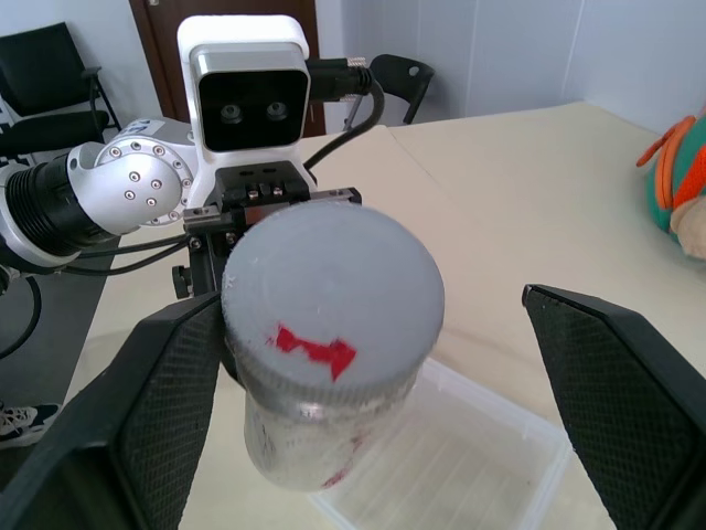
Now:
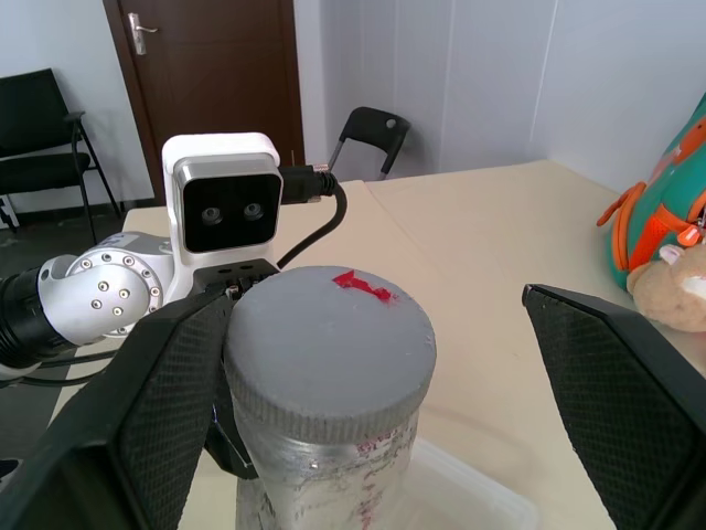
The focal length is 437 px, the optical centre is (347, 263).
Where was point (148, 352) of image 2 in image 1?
on the gripper
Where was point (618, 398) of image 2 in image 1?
on the gripper
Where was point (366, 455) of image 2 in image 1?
moved
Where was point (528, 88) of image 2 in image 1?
[565, 25]
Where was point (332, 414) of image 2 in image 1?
moved
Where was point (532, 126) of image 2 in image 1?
[567, 66]
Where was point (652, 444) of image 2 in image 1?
on the gripper
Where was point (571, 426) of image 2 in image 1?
on the gripper
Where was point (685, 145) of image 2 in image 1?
out of view
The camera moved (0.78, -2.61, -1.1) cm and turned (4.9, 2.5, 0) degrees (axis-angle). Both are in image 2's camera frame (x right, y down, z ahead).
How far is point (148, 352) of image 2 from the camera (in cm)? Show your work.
In image 1: it moves with the camera, so can't triangulate
Depth ≈ 6.6 cm
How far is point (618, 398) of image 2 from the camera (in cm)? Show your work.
In image 1: it moves with the camera, so can't triangulate
Depth ≈ 6.9 cm
